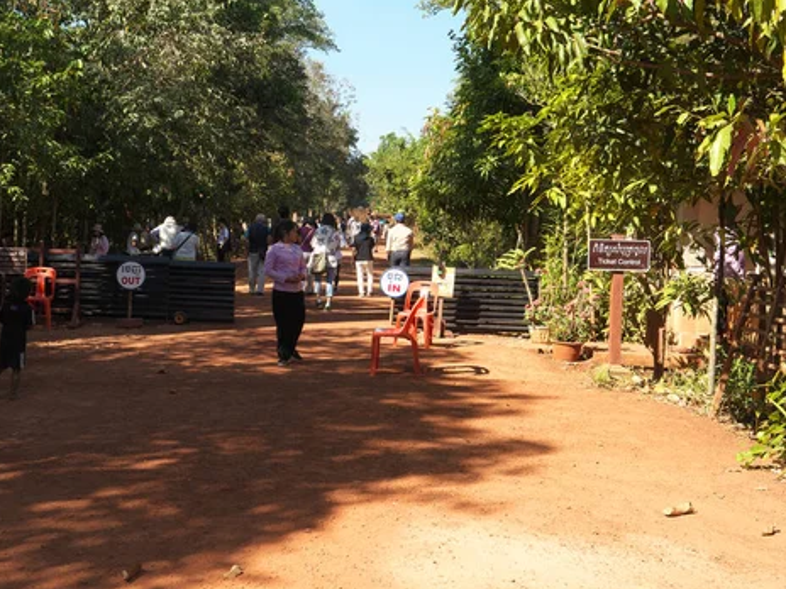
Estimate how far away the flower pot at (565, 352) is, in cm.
1278.1
